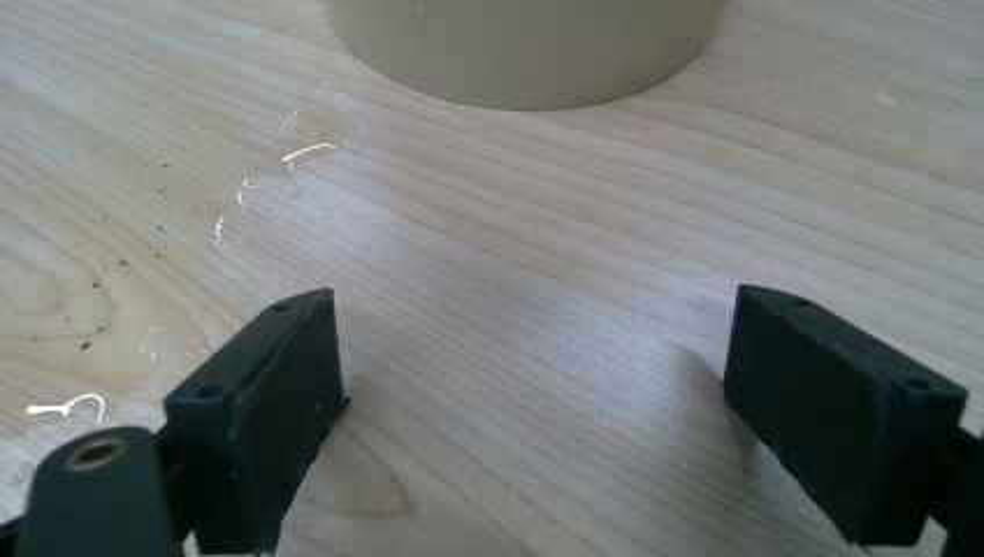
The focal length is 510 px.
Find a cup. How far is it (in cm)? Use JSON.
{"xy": [523, 54], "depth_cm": 12.5}
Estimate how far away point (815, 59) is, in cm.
15.3
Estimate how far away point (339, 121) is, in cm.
13.9
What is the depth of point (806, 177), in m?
0.130
